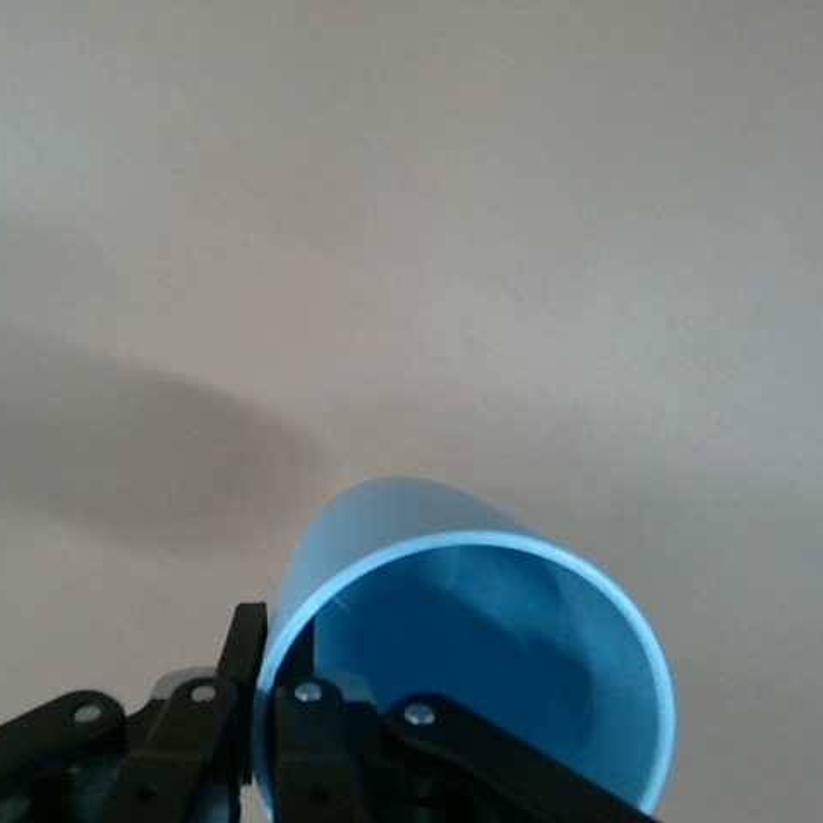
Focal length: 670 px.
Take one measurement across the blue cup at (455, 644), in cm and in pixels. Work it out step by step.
Physical size ≈ 7.2 cm
Edge pixels: (268, 643), (659, 646)
Size in the image = √((659 − 268)² + (646 − 643)²) = 391 px
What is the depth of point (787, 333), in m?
0.29
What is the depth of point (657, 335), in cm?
29.0
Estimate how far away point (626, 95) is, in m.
0.27
